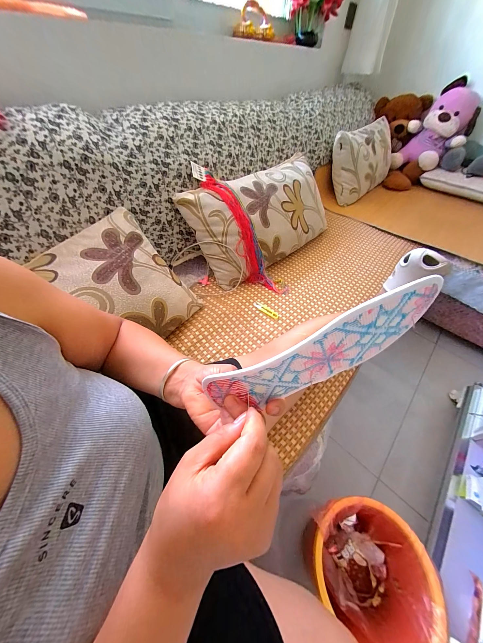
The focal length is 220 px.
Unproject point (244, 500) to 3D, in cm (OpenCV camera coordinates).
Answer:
(0.2, 11.4, 14.6)

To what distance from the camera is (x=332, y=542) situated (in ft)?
1.777

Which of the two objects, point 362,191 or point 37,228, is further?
point 362,191

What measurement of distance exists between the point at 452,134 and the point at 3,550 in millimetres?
2323

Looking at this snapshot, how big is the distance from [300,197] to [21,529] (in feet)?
3.405

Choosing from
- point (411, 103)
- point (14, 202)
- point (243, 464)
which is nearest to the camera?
point (243, 464)

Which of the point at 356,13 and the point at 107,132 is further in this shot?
the point at 356,13

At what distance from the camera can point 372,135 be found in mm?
1215

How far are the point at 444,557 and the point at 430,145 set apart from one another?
2094 millimetres

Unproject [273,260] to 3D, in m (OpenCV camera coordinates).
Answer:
(0.124, -0.237, 0.824)

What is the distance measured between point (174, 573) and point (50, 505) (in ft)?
0.369

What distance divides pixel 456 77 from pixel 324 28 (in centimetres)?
85.5

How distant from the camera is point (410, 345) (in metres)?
1.330

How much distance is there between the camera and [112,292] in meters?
0.509

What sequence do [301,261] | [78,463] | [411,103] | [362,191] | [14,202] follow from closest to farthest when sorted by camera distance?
[78,463] < [14,202] < [301,261] < [362,191] < [411,103]

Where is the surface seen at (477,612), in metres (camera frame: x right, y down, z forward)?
(0.540, 0.663, 0.516)

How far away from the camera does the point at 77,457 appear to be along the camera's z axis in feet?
0.695

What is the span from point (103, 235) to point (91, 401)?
0.471 metres

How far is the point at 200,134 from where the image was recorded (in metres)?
0.754

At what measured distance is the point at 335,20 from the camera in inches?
47.32

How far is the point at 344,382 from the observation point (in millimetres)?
603

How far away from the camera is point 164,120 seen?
2.264ft

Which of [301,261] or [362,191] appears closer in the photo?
[301,261]
